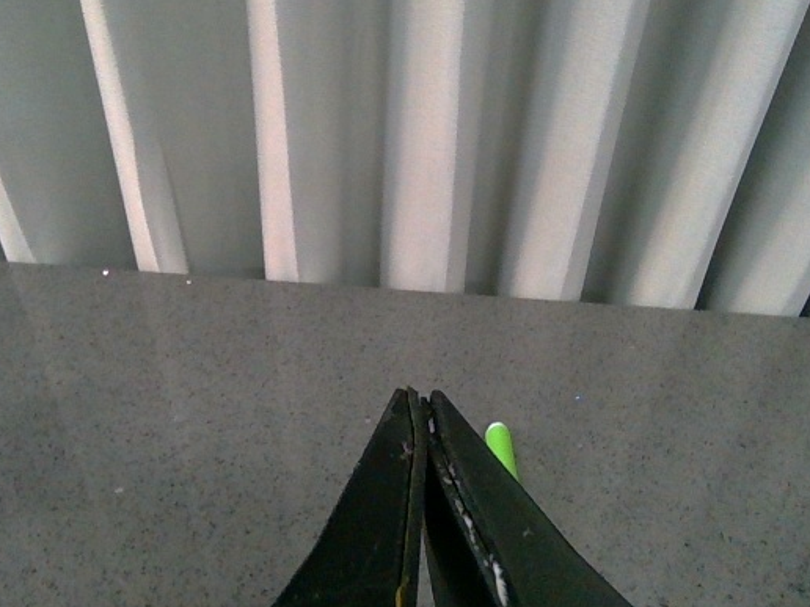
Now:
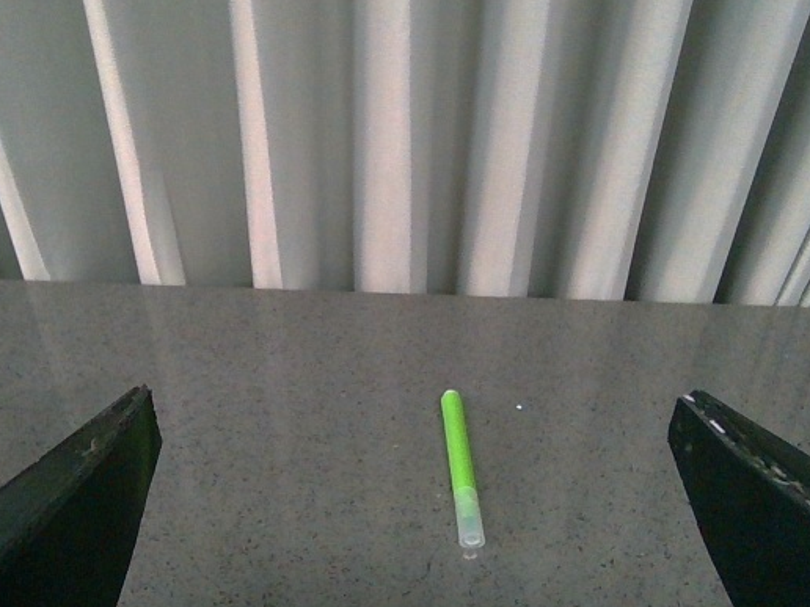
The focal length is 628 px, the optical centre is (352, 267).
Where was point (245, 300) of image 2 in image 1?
[255, 295]
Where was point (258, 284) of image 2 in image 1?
[270, 274]
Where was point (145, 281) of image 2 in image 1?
[142, 267]
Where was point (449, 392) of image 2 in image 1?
[495, 425]
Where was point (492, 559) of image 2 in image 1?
out of view
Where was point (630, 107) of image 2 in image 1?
[729, 82]
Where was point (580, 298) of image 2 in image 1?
[643, 305]
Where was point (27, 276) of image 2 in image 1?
[10, 257]
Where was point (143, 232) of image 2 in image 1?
[139, 214]
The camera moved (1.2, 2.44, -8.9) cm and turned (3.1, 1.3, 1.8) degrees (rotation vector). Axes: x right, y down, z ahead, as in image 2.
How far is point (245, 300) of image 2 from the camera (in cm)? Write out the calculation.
In image 1: (255, 295)
Lens distortion: small
With the camera's turn undone = (255, 295) rotated by (-3.1, -1.3, -1.8) degrees = (241, 333)
Shift in y = 333 - 300 = 33 px
Pixels from centre = 333 - 267 = 66 px
Depth = (focal length * move down - pixels from centre * move ahead) / shift = (628 * 2.44 - 66 * (-8.9)) / 33 = (1532.32 - (-587.4)) / 33 = 2119.72 / 33 = 64.2 cm
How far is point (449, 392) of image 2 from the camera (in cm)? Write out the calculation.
In image 1: (495, 425)
Lens distortion: small
With the camera's turn undone = (495, 425) rotated by (-3.1, -1.3, -1.8) degrees = (488, 456)
Shift in y = 456 - 392 = 64 px
Pixels from centre = 456 - 267 = 189 px
Depth = (focal length * move down - pixels from centre * move ahead) / shift = (628 * 2.44 - 189 * (-8.9)) / 64 = (1532.32 - (-1682.1)) / 64 = 3214.42 / 64 = 50.2 cm
